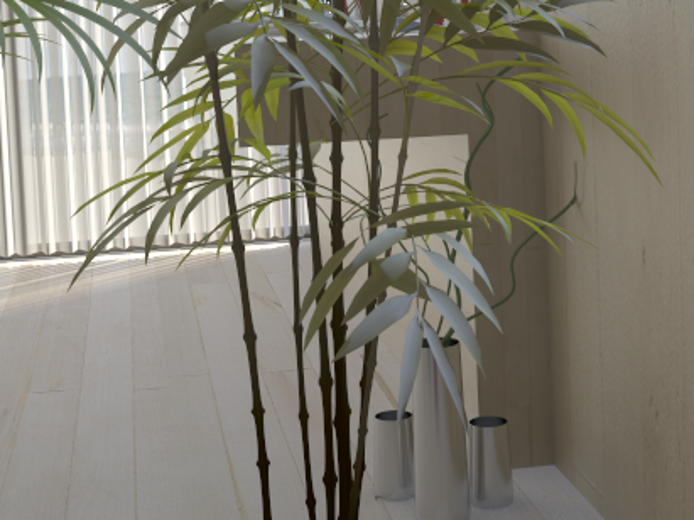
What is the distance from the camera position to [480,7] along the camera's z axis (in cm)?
146

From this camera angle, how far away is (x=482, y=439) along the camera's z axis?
249 cm

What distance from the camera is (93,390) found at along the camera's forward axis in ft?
11.0

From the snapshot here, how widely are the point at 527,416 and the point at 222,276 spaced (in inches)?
81.7

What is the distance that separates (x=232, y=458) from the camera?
2840 millimetres

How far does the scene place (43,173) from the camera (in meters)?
4.92

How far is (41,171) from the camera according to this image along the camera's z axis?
4926 millimetres

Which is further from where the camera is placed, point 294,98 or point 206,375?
point 206,375

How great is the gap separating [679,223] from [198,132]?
2.30 ft

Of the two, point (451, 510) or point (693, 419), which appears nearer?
point (693, 419)

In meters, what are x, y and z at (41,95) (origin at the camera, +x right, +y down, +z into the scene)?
(-1.00, -0.54, 4.88)

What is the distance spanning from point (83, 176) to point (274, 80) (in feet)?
11.7

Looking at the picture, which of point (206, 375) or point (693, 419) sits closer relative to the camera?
point (693, 419)

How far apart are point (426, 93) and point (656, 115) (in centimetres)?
85

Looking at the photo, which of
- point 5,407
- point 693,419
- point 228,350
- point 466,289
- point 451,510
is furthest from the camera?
point 228,350

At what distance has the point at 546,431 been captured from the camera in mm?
2694

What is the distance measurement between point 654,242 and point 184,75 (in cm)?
286

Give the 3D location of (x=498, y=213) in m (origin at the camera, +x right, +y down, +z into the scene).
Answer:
(0.16, -0.05, 1.58)

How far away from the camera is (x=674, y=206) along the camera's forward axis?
199 centimetres

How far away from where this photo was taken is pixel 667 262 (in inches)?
80.1

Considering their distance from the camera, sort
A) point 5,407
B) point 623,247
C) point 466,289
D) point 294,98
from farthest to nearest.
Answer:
point 5,407, point 623,247, point 294,98, point 466,289

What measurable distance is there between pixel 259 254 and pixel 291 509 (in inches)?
97.2

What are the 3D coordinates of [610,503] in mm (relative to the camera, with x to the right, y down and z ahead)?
(414, 379, 2392)
